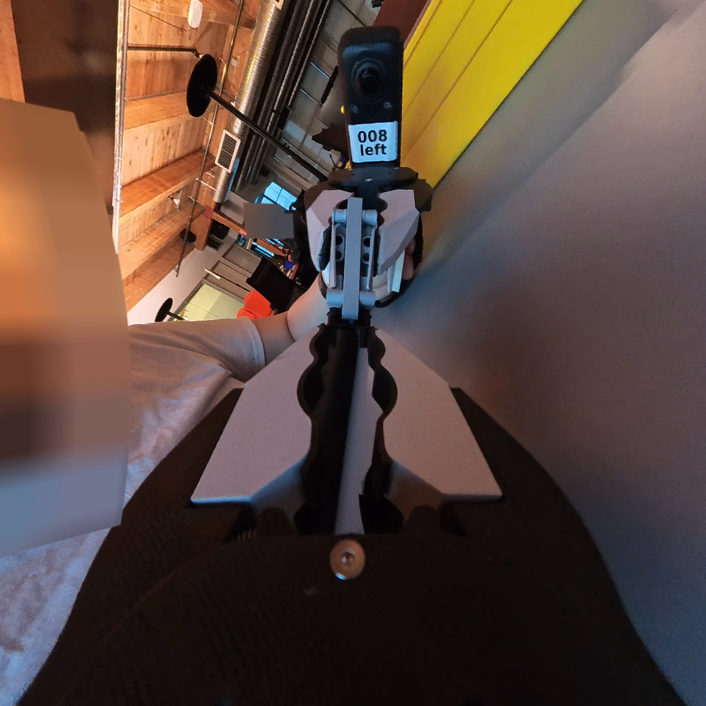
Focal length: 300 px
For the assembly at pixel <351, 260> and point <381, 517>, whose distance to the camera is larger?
Point <381, 517> is the more distant one.
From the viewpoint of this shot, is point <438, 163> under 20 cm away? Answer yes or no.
No.
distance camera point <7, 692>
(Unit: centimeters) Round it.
It's roughly 19 cm from the lens.
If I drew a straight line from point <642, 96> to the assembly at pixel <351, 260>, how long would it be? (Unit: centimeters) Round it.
Around 17 cm, point to point.
